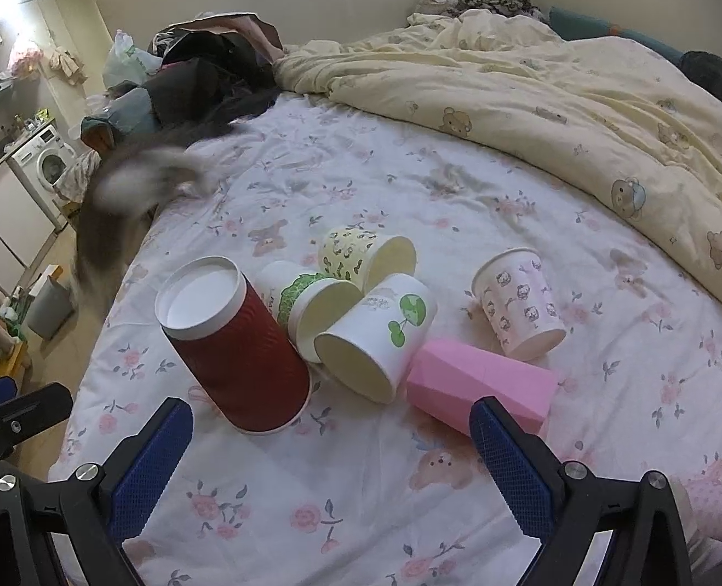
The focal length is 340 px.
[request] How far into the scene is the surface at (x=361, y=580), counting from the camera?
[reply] Around 15.6 cm.
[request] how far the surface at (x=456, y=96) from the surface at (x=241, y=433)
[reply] I'd say 54.8 cm.
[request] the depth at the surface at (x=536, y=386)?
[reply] 18.3 cm.
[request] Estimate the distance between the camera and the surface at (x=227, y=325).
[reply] The surface at (x=227, y=325) sits about 17.9 cm away.
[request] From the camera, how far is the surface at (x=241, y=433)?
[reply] It's 24.7 cm away.
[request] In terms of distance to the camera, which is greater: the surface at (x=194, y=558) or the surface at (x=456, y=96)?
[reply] It would be the surface at (x=456, y=96).
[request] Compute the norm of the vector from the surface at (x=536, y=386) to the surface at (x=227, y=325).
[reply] It's about 18.9 cm.
